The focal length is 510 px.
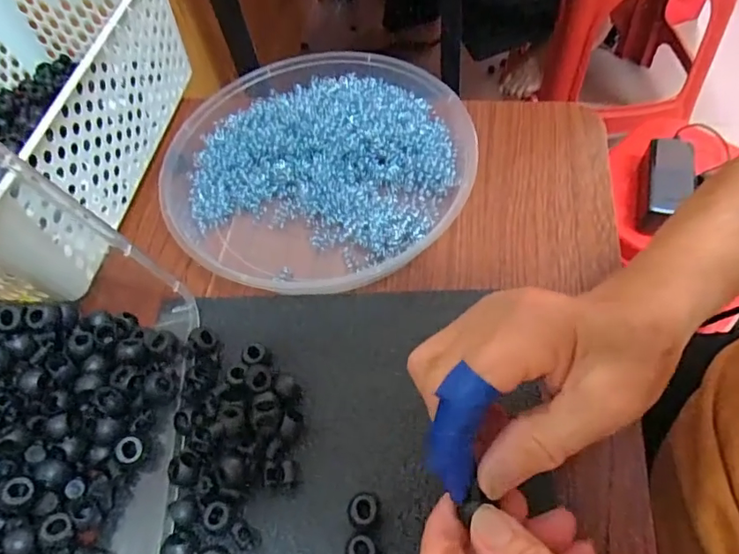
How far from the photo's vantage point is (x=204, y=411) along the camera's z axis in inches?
11.88

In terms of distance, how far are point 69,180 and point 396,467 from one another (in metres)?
0.284

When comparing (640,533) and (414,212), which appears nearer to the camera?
(640,533)

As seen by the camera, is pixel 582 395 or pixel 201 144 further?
pixel 201 144

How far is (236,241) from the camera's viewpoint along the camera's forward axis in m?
0.385

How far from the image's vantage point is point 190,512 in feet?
0.886

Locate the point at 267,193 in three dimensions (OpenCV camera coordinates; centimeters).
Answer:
(-8.0, -6.6, 39.9)

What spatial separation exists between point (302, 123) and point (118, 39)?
0.151 m

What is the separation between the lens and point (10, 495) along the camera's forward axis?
26.3cm

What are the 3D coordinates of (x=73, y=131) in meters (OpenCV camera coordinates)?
(-0.198, -0.097, 0.339)

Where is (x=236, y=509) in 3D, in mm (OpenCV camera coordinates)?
(-72, 126, 275)

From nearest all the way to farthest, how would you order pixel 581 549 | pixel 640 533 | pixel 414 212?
pixel 581 549 < pixel 640 533 < pixel 414 212

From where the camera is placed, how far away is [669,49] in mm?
1201

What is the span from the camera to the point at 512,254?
0.362 metres

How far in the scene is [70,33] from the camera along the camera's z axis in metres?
0.499

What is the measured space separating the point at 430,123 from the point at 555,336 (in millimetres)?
257

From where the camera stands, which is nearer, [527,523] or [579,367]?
[579,367]

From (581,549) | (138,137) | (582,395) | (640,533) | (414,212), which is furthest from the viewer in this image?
(138,137)

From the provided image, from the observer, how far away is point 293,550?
26.7cm

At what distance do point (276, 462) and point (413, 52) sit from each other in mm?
1238

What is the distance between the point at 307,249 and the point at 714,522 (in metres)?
0.299

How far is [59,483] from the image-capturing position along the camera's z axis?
275mm

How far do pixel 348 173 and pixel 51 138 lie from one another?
0.198m
